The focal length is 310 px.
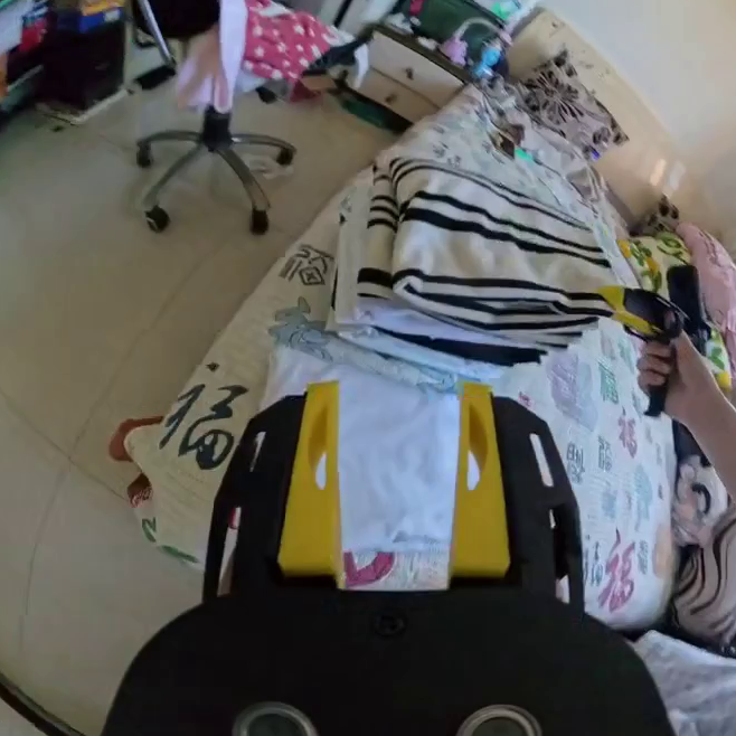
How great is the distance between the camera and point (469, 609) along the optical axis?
0.04 m

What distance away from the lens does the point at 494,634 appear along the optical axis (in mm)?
40

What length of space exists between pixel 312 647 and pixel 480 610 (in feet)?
0.10

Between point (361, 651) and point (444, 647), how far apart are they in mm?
14

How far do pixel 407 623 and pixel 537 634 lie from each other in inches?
0.94

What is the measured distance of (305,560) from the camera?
0.06m

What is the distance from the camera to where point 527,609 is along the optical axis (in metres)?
0.04

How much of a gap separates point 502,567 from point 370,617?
0.03m

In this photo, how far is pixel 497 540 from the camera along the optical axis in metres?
0.06

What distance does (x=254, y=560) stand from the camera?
0.204 feet

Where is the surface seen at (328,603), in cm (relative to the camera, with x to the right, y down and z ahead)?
(-0.8, 4.3, 4.8)

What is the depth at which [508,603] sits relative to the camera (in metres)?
0.04

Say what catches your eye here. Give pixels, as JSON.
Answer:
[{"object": "cluttered dresser", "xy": [415, 57]}, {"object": "printed cover", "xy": [616, 454]}, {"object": "white garment", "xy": [393, 465]}]

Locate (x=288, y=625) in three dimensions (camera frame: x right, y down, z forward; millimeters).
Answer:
(-16, 46, 45)

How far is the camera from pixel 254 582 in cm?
5.8
